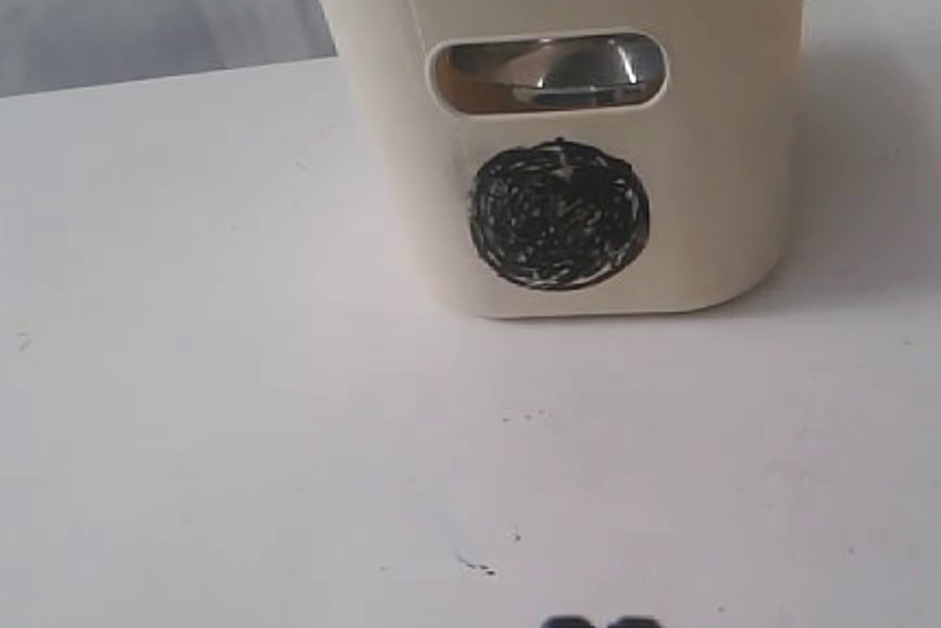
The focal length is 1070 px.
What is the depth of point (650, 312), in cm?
42.4
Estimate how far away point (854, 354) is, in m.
0.395
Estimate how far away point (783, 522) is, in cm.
33.2
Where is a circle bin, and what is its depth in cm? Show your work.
Location: (578, 197)
Edges: (367, 126), (793, 126)
Size in the image = 793 - 367 = 426 px
True size ~ 15.5 cm
Depth = focal length * true size / size in the image = 1070 * 15.5 / 426 = 38.9 cm
